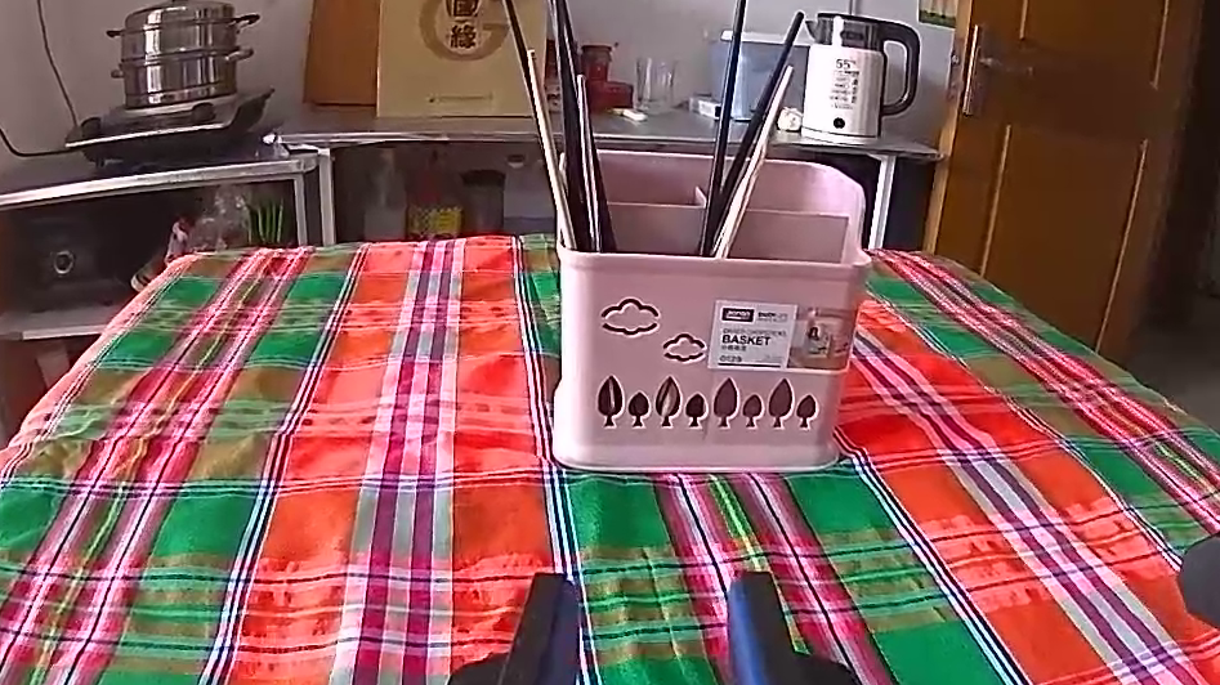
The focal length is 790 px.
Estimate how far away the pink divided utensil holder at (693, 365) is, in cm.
37.1
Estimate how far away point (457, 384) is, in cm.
44.4
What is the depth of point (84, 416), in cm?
36.8
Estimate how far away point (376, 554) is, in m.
0.307
